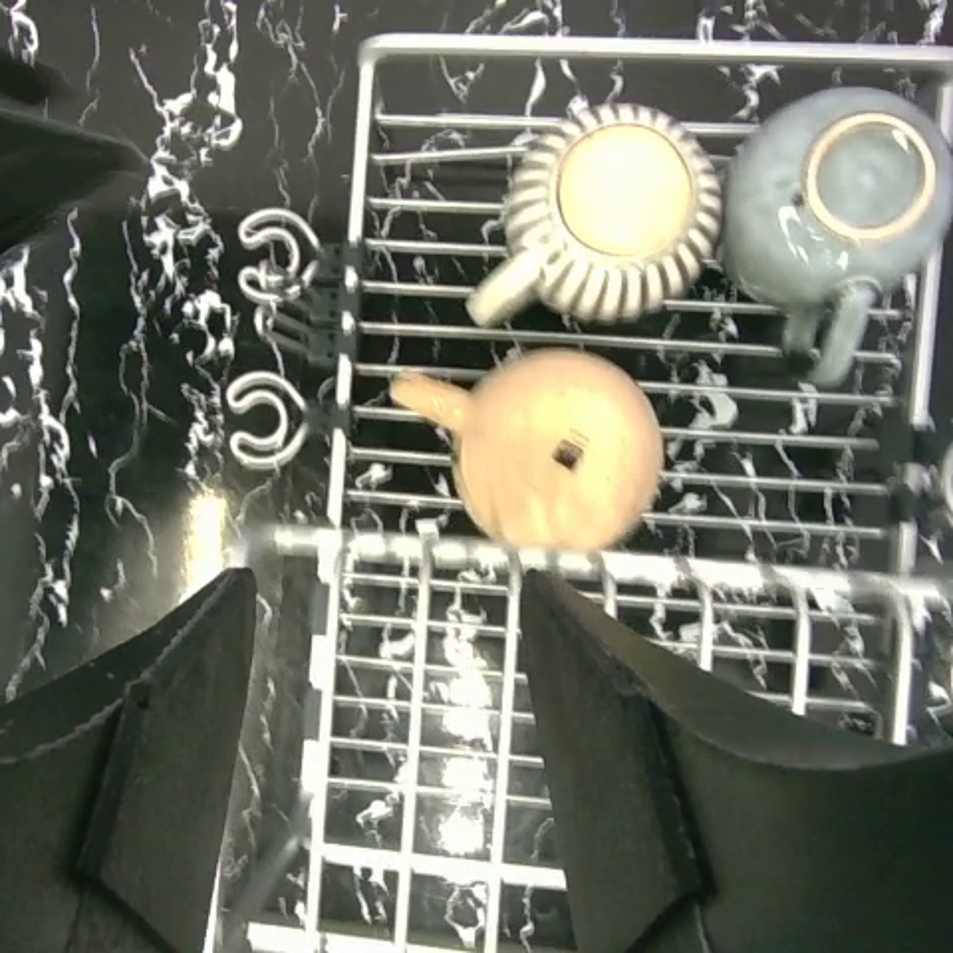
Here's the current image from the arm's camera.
Question: In the camera image, which way does the gripper travel when it goes straight from the grey-green cup at x=850, y=179 over to the cream ribbed cup at x=620, y=189: left or right?
Answer: Left

Question: Taking horizontal pixel position as a number rising toward the right, does the grey-green cup at x=850, y=179 score higher than the tan cup at x=562, y=447?
Answer: Yes

Question: Looking from the bottom of the picture upward, is the tan cup at x=562, y=447 seen earlier than the cream ribbed cup at x=620, y=189?
Answer: Yes

